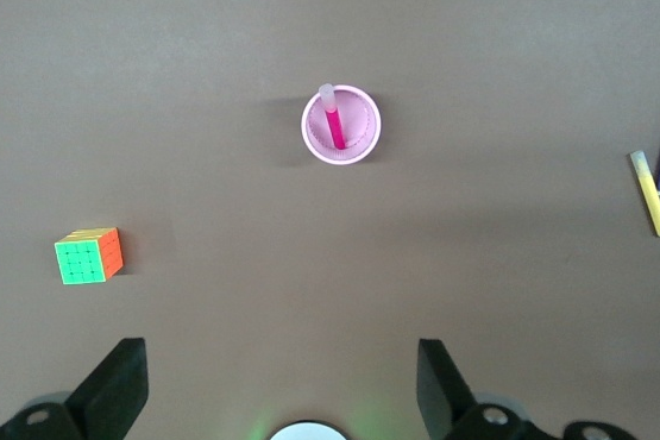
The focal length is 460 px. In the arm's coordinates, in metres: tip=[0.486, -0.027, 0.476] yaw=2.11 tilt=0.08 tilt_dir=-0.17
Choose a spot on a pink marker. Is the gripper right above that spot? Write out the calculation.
Pink marker: at (327, 90)
Going straight down, the gripper lands at: (321, 188)
Offset right in the picture ≈ 0.012 m
Offset up in the picture ≈ 0.123 m
Picture right, in the arm's axes = (cos(yaw), sin(yaw)) = (cos(2.11), sin(2.11)) = (-0.513, 0.858)
Picture up, in the arm's axes = (-sin(yaw), cos(yaw)) = (-0.858, -0.513)
Move = offset right · picture right + offset up · picture up = 0.012 · (-0.513, 0.858) + 0.123 · (-0.858, -0.513) = (-0.112, -0.053) m
Goal = tip + move = (0.486, -0.027) + (-0.112, -0.053) = (0.374, -0.080) m
Length of the move = √((-0.112)² + (-0.053)²) = 0.124 m
Lined up (within 0.02 m)? 0.124 ≥ 0.02, so no
